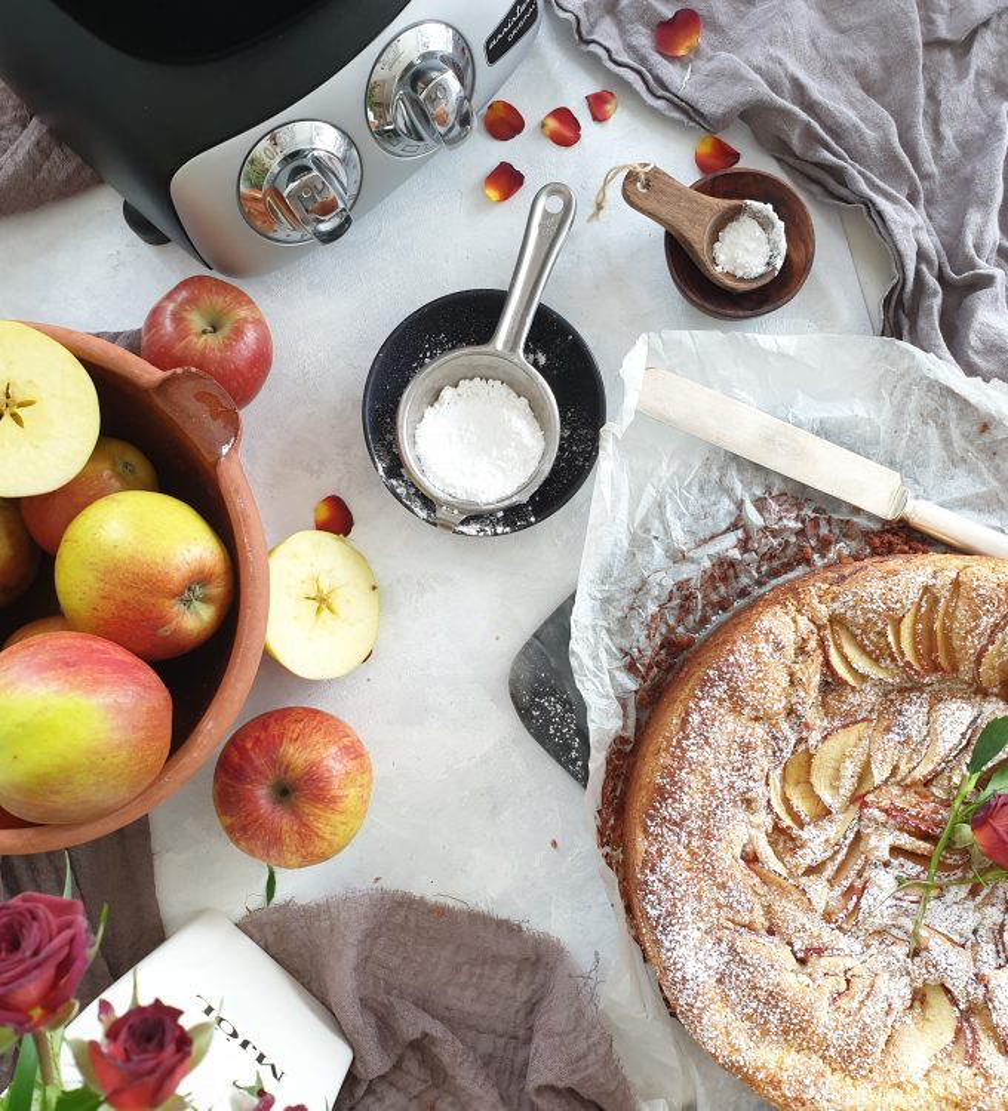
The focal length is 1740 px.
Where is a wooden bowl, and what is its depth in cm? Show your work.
Location: (787, 271)
Opposite edges: (712, 316), (784, 181)
Size in the image = √((784 - 712)² + (316 - 181)²) = 153 px
Real size ≈ 7.5 cm
Distance from the camera = focal length × real size / size in the image = 1740 × 7.5 / 153 = 85.3 cm
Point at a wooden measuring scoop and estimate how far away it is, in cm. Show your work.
Location: (690, 221)
Opposite edges: (630, 171), (759, 286)
Size in the image = √((759 - 630)² + (286 - 171)²) = 173 px
Real size ≈ 8.2 cm
Distance from the camera = focal length × real size / size in the image = 1740 × 8.2 / 173 = 82.5 cm
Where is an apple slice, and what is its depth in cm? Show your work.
Location: (320, 605)
Opposite edges: (315, 529), (325, 677)
Size in the image = √((325 - 315)² + (677 - 529)²) = 148 px
Real size ≈ 7.0 cm
Distance from the camera = focal length × real size / size in the image = 1740 × 7.0 / 148 = 82.3 cm
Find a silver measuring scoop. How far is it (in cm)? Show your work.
Location: (497, 360)
Opposite edges: (438, 523), (565, 185)
Size in the image = √((565 - 438)² + (523 - 185)²) = 361 px
Real size ≈ 17.2 cm
Distance from the camera = focal length × real size / size in the image = 1740 × 17.2 / 361 = 82.9 cm
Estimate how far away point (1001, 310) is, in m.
0.858
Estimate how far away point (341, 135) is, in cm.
76.4
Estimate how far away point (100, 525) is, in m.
0.709
